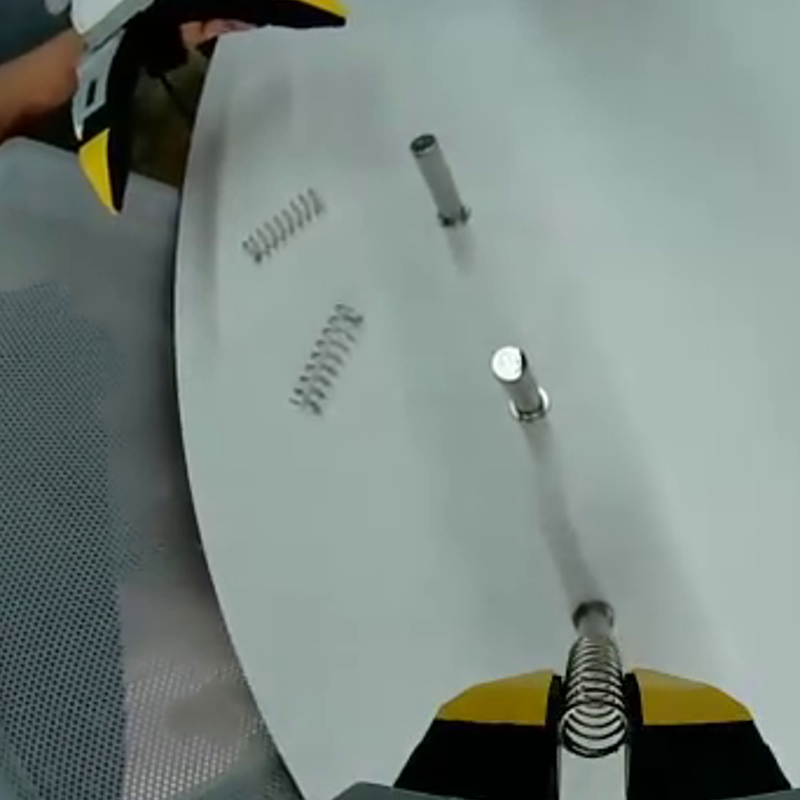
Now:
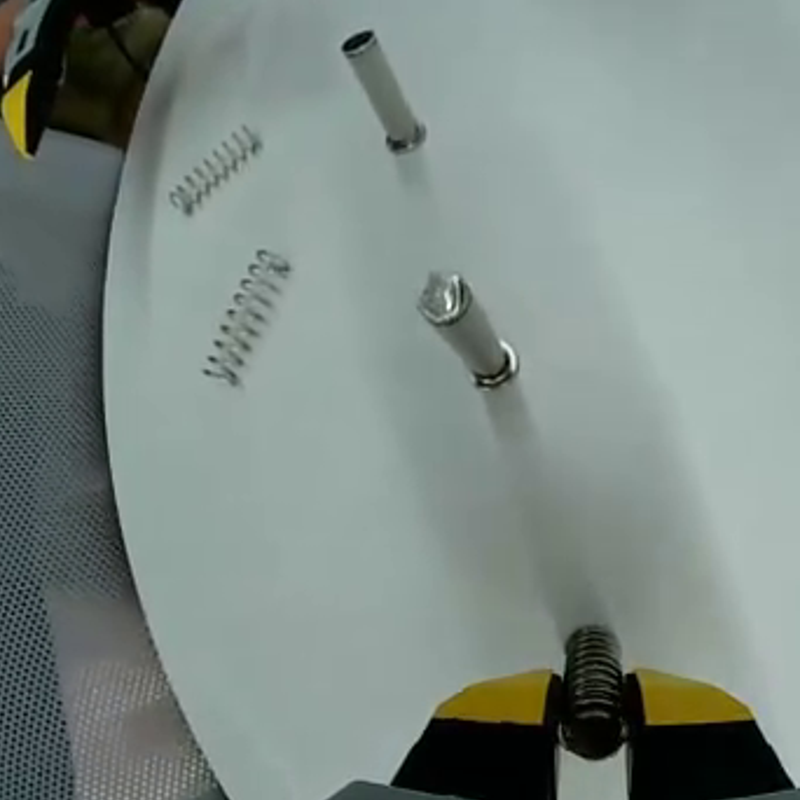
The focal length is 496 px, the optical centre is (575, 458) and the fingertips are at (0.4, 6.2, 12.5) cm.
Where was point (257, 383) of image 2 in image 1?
[338, 414]
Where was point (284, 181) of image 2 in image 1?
[349, 242]
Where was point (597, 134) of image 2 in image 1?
[610, 219]
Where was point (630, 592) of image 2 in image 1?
[634, 598]
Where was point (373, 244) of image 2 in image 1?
[434, 306]
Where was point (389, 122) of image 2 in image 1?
[441, 202]
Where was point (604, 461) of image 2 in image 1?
[612, 481]
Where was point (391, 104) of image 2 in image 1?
[445, 190]
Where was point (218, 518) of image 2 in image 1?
[303, 522]
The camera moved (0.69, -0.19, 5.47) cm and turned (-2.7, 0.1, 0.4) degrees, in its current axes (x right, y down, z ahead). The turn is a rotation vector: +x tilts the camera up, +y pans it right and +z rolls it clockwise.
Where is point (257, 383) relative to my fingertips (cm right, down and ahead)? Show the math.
Same point in image 1: (338, 414)
Lens distortion: too large to triangulate
Depth by eye ≈ 15.5 cm
Right of the camera ≈ -11.8 cm
Down from the camera ≈ -2.8 cm
Offset = (right, down, depth) - fingertips = (-11.8, -2.8, 15.5) - (0.4, 6.2, 12.5) = (-12.2, -9.0, 3.0) cm
Would closing now pinch that exact spot? no
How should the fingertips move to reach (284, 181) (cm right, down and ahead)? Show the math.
Same point in image 1: (349, 242)
Lens distortion: too large to triangulate
Depth by eye ≈ 16.3 cm
Right of the camera ≈ -12.7 cm
Down from the camera ≈ -12.1 cm
Offset = (right, down, depth) - fingertips = (-12.7, -12.1, 16.3) - (0.4, 6.2, 12.5) = (-13.1, -18.3, 3.8) cm
Would closing now pinch that exact spot? no
